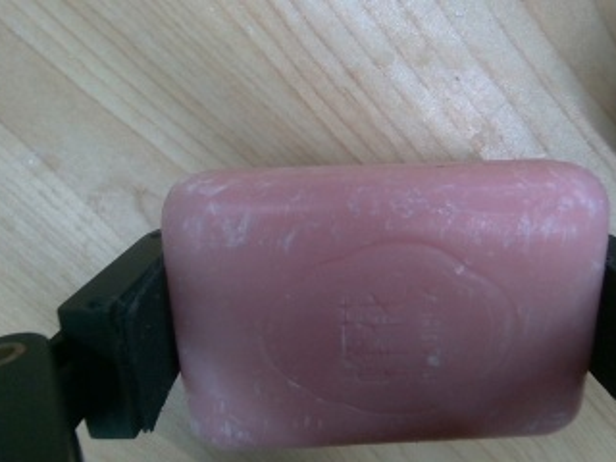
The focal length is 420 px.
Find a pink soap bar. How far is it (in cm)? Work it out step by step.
Location: (384, 285)
Endpoints: (174, 311), (598, 297)
Apparent span = √((598 − 174)² + (311 − 297)²) = 424 px
Physical span ≈ 7.3 cm
Distance from the camera = focal length × physical span ÷ apparent span = 420 × 7.3 ÷ 424 = 7.2 cm
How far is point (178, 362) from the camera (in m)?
0.08
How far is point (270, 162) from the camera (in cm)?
10.6
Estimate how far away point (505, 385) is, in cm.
7.4
